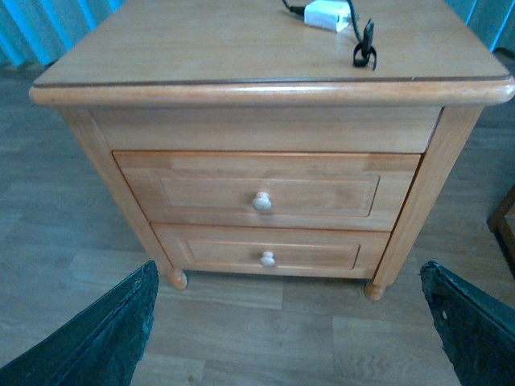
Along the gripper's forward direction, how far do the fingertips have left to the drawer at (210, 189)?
Roughly 12.5 inches.

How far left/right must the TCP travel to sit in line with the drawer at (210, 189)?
Left by 3.0 inches.

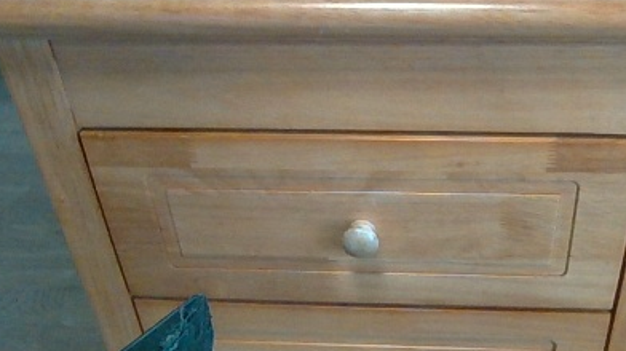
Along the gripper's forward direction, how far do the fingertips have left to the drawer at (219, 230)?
Roughly 12.3 inches.

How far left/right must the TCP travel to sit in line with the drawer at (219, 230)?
Left by 5.9 inches.

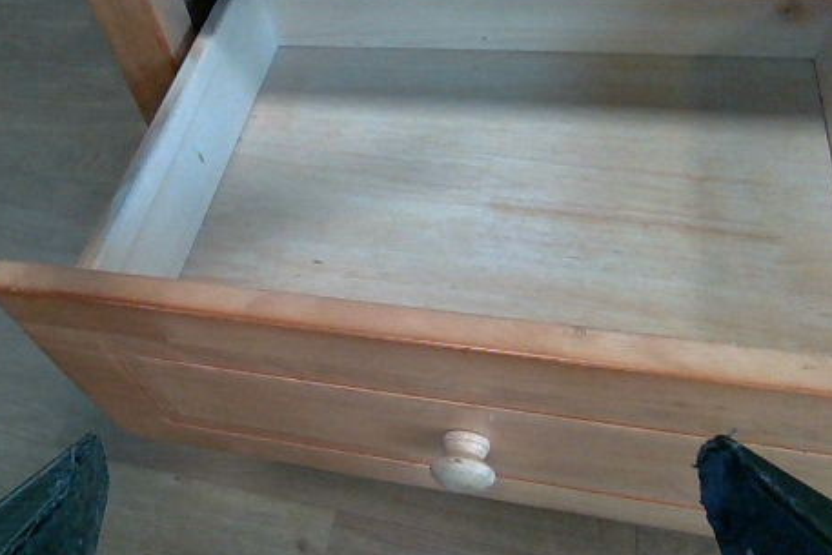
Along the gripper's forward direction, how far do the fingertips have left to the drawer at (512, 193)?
Roughly 11.5 inches.

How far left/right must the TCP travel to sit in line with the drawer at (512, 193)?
Right by 3.6 inches.

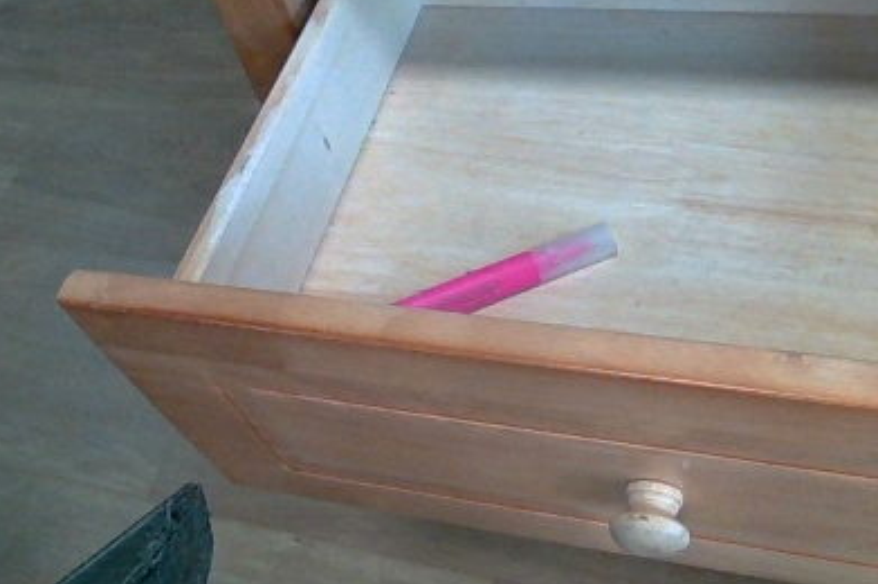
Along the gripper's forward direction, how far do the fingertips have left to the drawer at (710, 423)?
Roughly 4.6 inches.

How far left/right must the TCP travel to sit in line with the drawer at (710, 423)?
Right by 2.1 inches.

